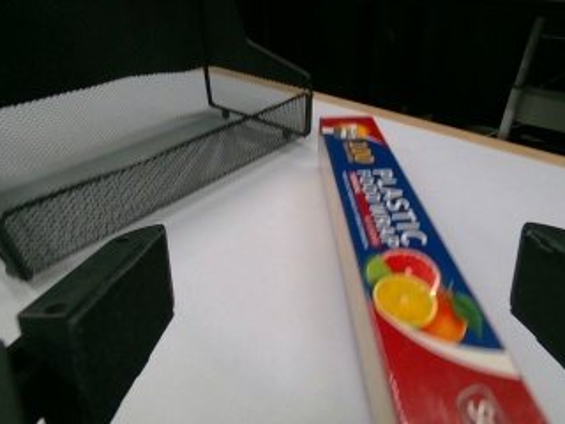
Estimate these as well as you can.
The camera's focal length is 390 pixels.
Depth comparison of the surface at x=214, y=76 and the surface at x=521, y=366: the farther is the surface at x=214, y=76.
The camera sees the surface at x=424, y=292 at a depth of 18.1 cm.
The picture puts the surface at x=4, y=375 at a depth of 5.3 cm.
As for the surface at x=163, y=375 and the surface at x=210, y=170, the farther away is the surface at x=210, y=170.
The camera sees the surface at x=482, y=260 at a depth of 27.7 cm.
